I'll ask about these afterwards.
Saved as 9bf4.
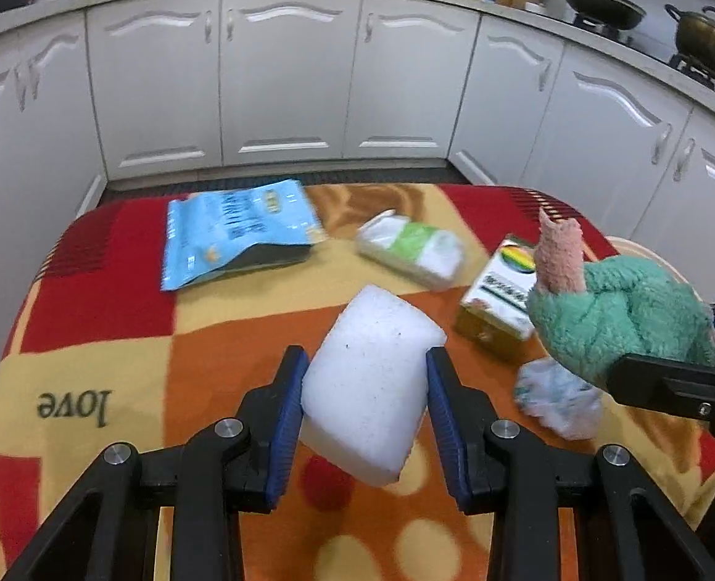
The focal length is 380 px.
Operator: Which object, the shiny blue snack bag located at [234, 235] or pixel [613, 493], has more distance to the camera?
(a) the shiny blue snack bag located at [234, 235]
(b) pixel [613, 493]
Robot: a
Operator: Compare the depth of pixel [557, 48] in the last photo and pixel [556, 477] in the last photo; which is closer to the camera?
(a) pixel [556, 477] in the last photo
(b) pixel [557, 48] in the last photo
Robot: a
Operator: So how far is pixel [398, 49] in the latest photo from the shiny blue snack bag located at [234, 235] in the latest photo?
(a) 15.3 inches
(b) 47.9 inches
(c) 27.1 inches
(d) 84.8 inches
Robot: b
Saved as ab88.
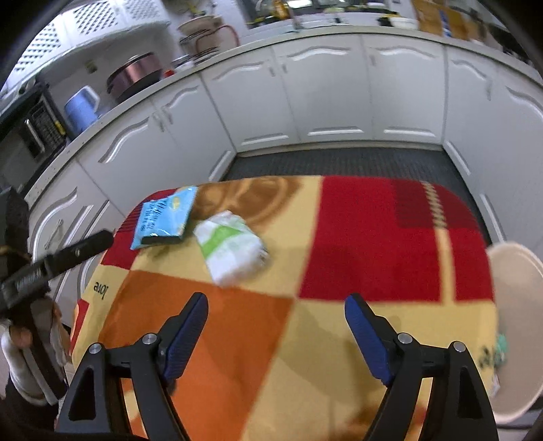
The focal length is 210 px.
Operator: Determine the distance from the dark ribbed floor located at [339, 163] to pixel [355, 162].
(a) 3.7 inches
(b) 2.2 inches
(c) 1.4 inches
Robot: a
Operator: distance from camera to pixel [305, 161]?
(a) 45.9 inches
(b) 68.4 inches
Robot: a
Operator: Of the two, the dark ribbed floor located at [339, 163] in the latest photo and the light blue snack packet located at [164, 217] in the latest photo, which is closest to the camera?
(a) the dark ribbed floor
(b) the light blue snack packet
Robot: b
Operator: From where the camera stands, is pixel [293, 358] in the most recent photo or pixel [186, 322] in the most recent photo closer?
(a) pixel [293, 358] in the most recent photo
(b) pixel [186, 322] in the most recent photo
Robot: b
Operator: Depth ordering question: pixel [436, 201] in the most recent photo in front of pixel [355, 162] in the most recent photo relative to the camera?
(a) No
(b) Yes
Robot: b
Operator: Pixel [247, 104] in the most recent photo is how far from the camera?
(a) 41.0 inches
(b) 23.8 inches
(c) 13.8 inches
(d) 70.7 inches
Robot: a
